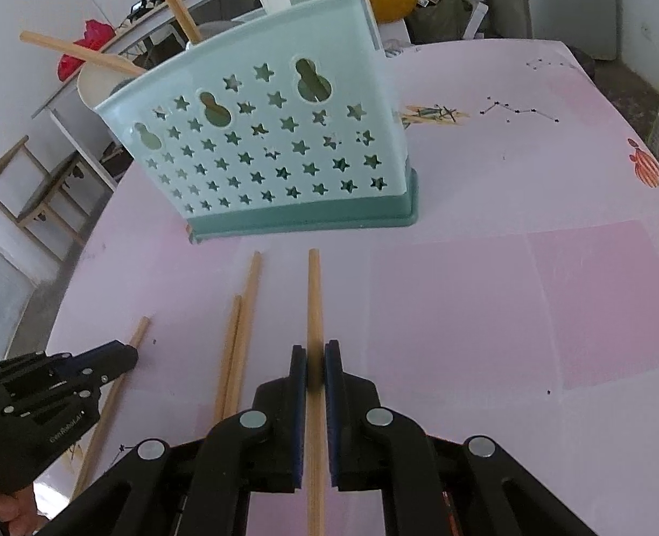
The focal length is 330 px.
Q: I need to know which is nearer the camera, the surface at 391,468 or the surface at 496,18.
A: surface at 391,468
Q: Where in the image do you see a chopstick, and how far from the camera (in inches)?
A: 315,306, 5.8 inches
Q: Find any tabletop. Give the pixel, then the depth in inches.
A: 532,296, 6.1 inches
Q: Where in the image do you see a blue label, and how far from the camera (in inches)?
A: not in this picture
